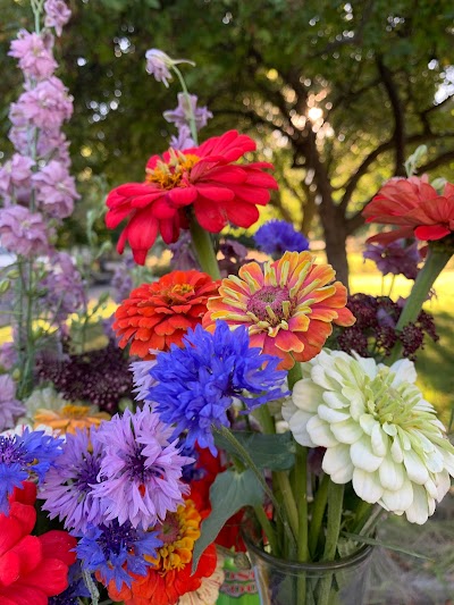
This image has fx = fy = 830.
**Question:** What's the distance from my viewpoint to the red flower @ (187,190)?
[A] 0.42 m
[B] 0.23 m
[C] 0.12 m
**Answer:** A

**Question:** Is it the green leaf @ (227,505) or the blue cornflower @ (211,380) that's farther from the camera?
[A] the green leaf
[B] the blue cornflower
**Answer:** A

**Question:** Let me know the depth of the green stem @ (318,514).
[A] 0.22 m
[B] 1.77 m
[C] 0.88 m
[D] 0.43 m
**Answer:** D

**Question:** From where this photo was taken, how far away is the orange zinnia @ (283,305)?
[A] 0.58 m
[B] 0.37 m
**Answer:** B

